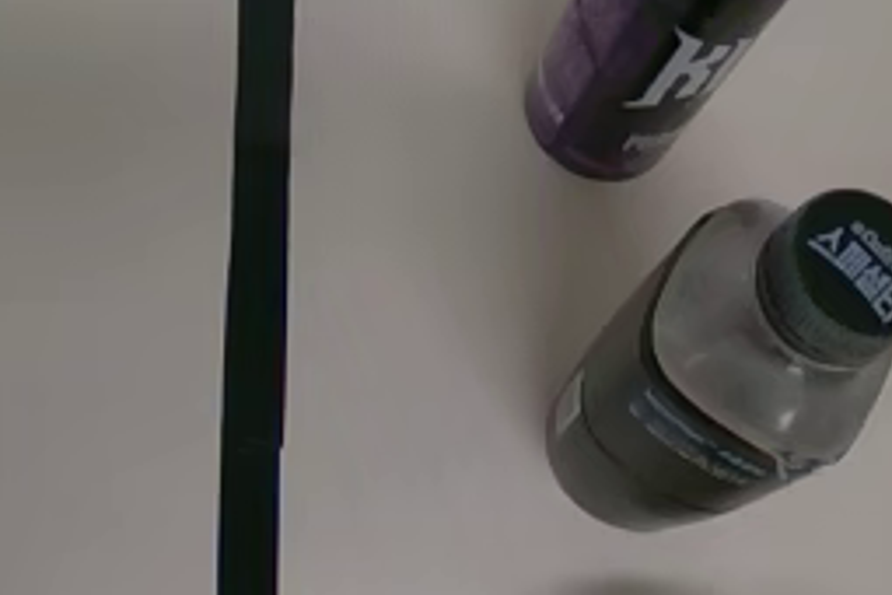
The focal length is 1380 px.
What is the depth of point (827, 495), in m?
0.492
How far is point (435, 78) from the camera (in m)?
0.493
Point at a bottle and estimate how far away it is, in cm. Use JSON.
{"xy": [736, 376], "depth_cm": 34.8}
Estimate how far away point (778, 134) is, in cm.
52.8
